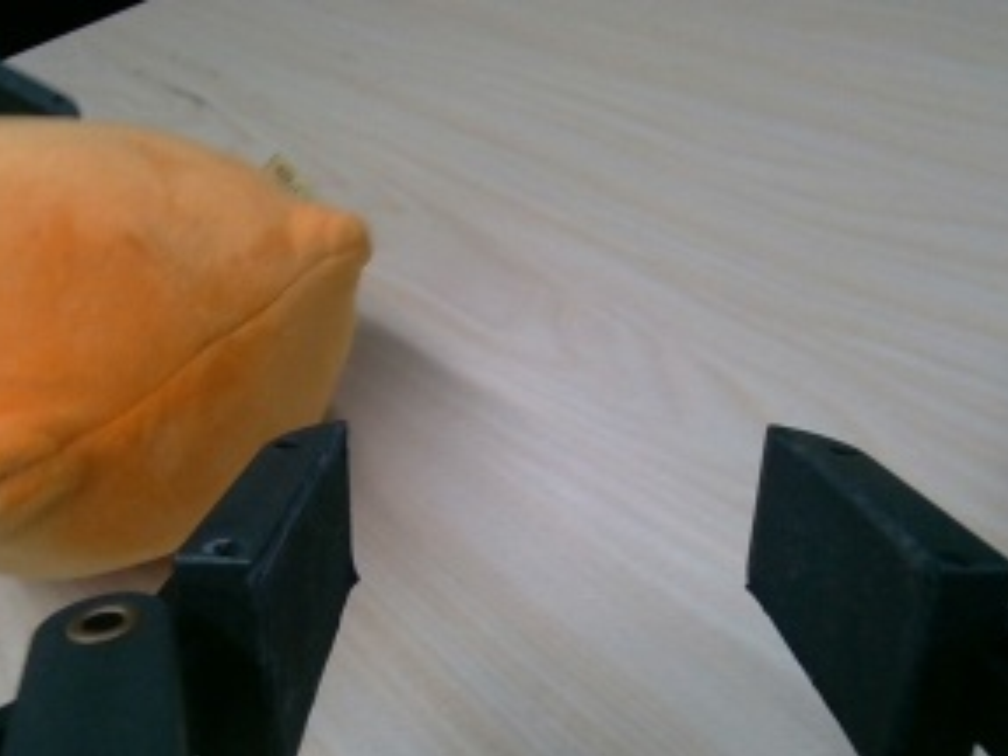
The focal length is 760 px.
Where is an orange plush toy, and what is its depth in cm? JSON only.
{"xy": [89, 337], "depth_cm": 15.2}
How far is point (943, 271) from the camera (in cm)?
24.5
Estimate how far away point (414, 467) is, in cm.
22.0
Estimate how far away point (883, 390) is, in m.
0.215
